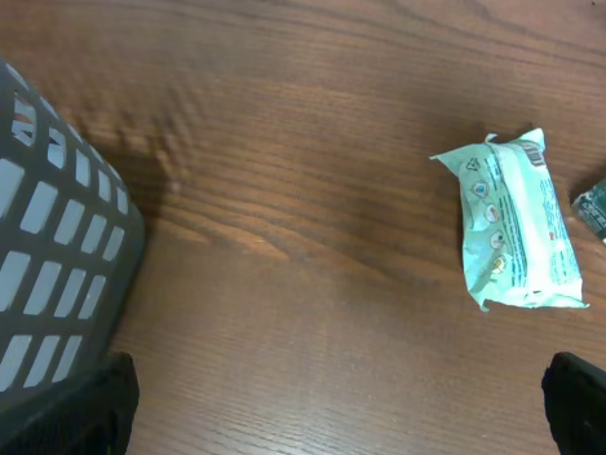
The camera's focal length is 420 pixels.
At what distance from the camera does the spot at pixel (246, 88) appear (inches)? about 13.8 in
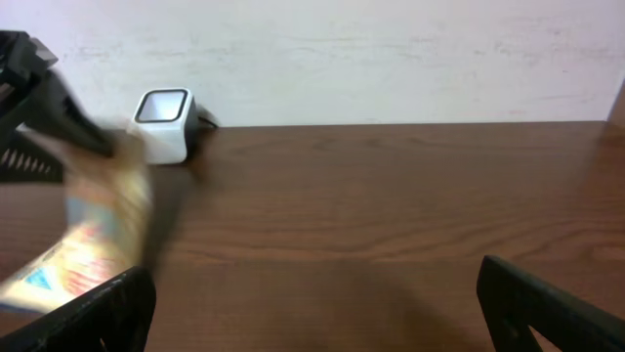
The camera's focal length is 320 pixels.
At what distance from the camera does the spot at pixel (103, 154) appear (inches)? about 10.6 in
